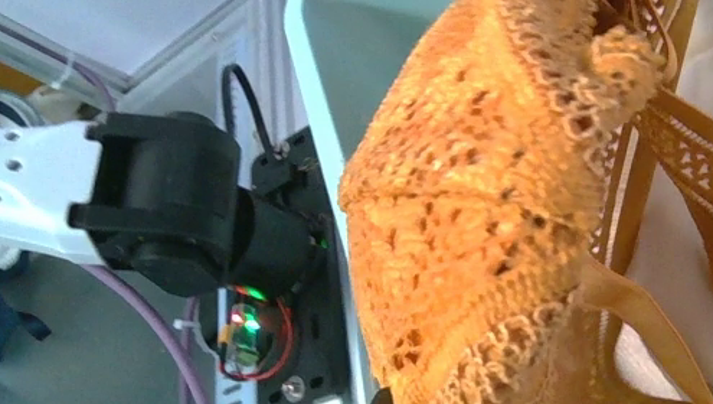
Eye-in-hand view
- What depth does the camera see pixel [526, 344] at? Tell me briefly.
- Pixel [526, 344] is at a depth of 6.5 centimeters.
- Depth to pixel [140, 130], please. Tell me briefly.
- In this image, the depth of pixel [140, 130] is roughly 32.7 centimeters.
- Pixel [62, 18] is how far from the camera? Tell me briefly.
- Relative to the camera, pixel [62, 18] sits at a depth of 63.0 centimeters.
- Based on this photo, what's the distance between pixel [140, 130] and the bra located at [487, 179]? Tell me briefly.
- The real-world distance between pixel [140, 130] and the bra located at [487, 179] is approximately 28.8 centimeters.
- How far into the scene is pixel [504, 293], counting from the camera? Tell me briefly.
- In this image, the depth of pixel [504, 293] is roughly 6.7 centimeters.
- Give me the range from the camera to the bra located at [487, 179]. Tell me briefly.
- The camera sees the bra located at [487, 179] at a depth of 6.9 centimeters.
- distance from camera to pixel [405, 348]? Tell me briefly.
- Pixel [405, 348] is at a depth of 7.3 centimeters.
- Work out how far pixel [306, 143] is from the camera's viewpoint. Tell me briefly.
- In this image, the depth of pixel [306, 143] is roughly 46.5 centimeters.
